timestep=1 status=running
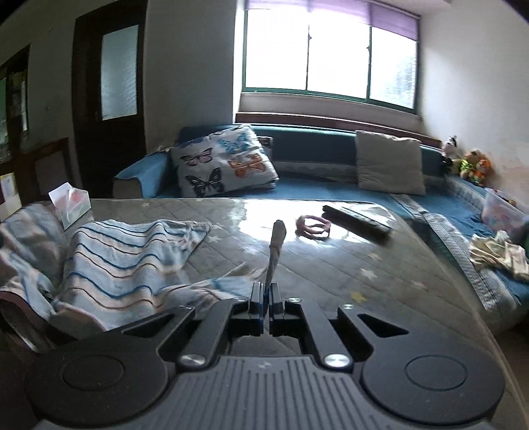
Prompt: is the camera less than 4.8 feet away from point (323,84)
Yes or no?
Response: no

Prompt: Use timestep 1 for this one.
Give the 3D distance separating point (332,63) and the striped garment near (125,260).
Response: ~9.3 feet

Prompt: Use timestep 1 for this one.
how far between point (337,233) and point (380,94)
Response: ~8.9 feet

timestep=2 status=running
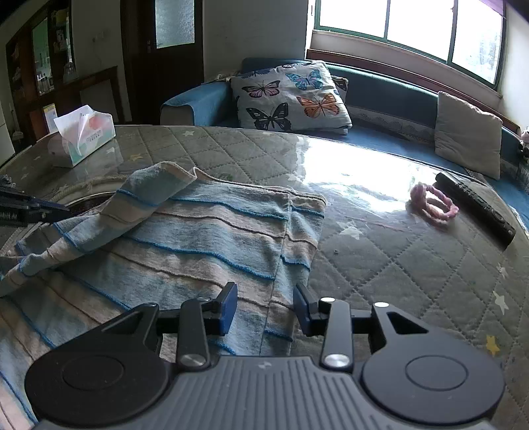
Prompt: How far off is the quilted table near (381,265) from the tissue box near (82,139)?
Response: ~1.6 feet

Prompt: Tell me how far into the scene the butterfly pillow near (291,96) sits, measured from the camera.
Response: ~4.0 feet

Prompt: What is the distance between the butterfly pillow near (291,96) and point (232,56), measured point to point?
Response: ~2.5 feet

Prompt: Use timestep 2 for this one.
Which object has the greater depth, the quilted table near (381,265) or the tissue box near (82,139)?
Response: the tissue box

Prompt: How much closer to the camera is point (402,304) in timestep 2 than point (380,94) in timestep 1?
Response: 7.1 feet

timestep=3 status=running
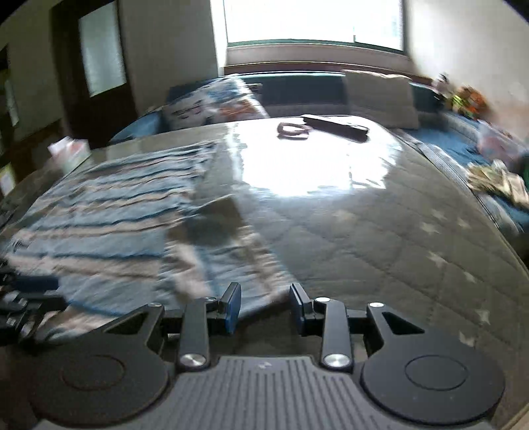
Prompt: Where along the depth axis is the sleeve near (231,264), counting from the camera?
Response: ~0.7 feet

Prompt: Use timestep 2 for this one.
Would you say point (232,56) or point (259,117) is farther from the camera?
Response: point (232,56)

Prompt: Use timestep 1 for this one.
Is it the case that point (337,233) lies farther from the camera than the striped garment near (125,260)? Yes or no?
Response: yes

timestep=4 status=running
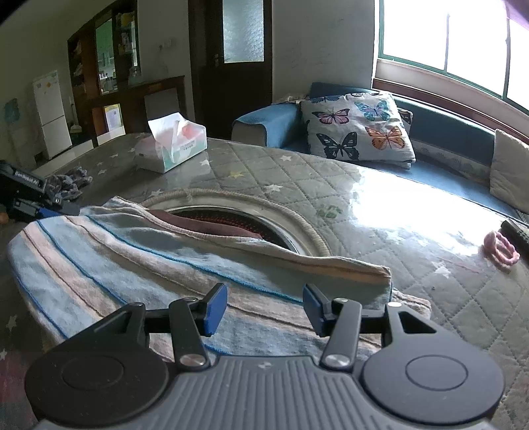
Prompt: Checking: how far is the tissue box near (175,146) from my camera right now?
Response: ~1.4 feet

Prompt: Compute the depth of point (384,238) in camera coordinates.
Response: ~0.9 feet

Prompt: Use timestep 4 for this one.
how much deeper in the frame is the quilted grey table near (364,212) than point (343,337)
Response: ~0.8 feet

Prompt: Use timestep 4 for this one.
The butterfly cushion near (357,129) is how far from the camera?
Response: ~4.0 feet

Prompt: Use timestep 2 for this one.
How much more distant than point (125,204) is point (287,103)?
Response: ~3.3 feet

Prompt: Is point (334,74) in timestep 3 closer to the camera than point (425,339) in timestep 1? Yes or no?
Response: no

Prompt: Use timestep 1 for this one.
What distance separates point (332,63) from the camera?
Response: ~7.2 feet

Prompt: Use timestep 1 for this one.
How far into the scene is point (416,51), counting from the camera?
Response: ~6.5 feet

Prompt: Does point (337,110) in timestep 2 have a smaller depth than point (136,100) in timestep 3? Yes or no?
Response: yes

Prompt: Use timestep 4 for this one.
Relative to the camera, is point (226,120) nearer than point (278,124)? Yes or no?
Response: no

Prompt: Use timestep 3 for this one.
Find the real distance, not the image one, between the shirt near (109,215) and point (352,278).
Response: ~1.1 feet

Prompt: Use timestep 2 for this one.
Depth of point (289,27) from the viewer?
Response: ~4.3 feet

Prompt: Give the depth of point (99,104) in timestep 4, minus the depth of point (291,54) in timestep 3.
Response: -0.9 feet

